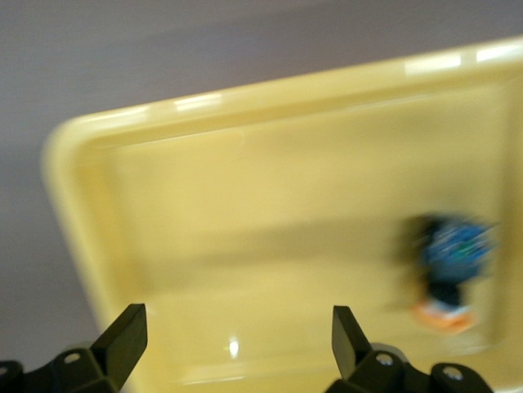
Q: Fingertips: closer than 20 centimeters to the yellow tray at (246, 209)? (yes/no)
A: Yes
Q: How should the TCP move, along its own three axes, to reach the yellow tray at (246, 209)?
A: Left by 0.1 centimeters / up by 4.3 centimeters / forward by 7.6 centimeters
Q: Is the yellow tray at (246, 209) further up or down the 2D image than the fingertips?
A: Up
